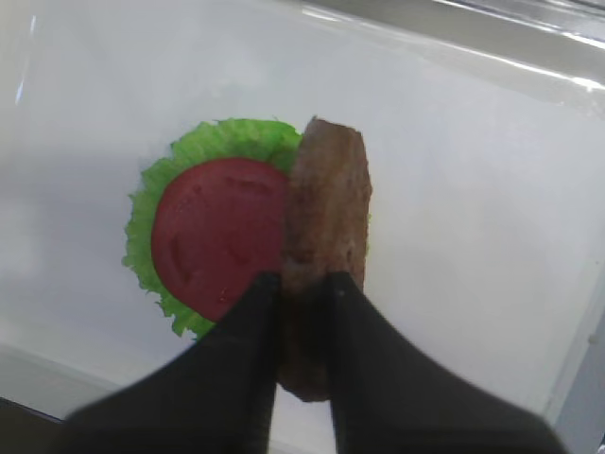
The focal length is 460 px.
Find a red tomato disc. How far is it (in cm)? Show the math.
Position in the image: (219, 217)
Edge pixels: (210, 318), (223, 159)
Span in the image = √((223 − 210)² + (318 − 159)²) = 160 px
Real span ≈ 8.0 cm
Depth = focal length × real span ÷ span in the image = 460 × 8.0 ÷ 160 = 23.0 cm
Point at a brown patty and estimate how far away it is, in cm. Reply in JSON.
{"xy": [331, 188], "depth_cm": 11.9}
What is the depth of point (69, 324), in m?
0.270
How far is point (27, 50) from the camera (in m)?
0.249
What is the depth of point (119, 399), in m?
0.061
